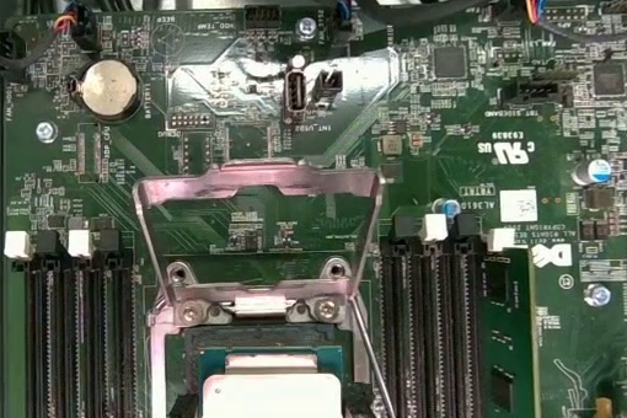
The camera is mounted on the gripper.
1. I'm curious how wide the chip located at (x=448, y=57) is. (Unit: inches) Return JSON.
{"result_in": 0.5}
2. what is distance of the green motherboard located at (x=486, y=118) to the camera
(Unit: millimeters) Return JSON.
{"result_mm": 176}
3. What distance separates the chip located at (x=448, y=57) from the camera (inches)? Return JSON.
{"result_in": 7.0}
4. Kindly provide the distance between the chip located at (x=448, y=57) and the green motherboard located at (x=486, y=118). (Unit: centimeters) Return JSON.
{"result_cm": 2.6}
